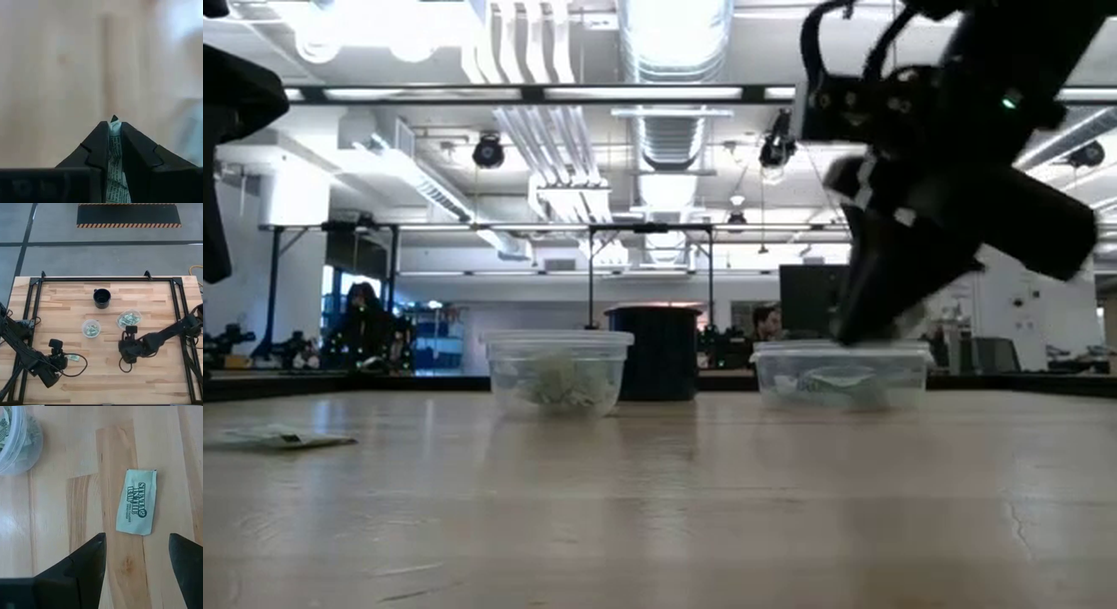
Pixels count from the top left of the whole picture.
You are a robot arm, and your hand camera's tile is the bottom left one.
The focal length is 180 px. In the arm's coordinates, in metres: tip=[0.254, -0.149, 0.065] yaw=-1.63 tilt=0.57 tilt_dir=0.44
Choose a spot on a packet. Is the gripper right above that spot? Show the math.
Packet: pixel (136, 510)
Where the gripper would land: (152, 539)
Error right in the image: about -0.015 m
Error up in the image: about 0.027 m
Image right, in the arm's axes = (cos(yaw), sin(yaw)) = (cos(-1.63), sin(-1.63)) = (-0.059, -0.998)
Image up, in the arm's axes = (-sin(yaw), cos(yaw)) = (0.998, -0.059)
Move = error right * image right + error up * image up = -0.015 * (-0.059, -0.998) + 0.027 * (0.998, -0.059) = (0.028, 0.013) m
Goal = tip + move = (0.254, -0.149) + (0.028, 0.013) = (0.282, -0.136) m
Length of the move = sqrt(0.028^2 + 0.013^2) = 0.031 m
Lined up (within 0.02 m)? 0.031 >= 0.02, so no
